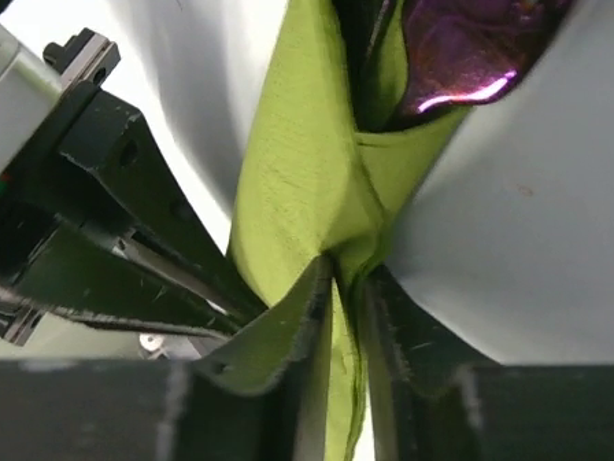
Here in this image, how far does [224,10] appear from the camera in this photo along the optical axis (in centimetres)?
14.2

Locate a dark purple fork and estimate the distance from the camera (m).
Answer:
(491, 8), 0.076 m

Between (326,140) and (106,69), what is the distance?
0.286 feet

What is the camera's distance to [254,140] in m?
0.14

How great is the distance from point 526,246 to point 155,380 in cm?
8.2

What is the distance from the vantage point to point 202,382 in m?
0.04

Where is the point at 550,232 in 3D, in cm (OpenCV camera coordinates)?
(4.3, 0.0, 9.2)

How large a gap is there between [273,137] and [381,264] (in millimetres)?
41

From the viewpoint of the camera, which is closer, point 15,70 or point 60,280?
point 15,70

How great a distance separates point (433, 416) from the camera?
0.04m

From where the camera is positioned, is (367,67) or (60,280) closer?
(367,67)

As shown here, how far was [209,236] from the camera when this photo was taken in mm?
196

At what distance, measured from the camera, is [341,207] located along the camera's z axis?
12.5 centimetres

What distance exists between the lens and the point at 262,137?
0.449ft

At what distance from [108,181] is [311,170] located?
0.199ft

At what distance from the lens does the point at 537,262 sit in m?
0.10

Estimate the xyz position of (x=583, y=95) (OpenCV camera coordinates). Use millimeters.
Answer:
(39, -19, 72)

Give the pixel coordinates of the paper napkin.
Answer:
[299,159]

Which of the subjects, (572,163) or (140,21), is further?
(140,21)
